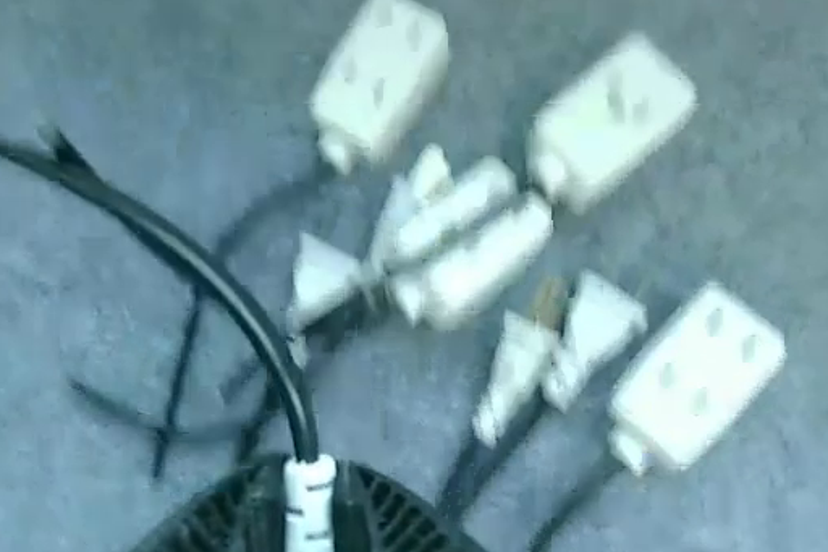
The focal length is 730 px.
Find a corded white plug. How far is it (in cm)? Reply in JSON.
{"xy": [600, 127], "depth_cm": 23.8}
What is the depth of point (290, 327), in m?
0.27
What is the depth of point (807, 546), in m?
0.23
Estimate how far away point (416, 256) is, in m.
0.25
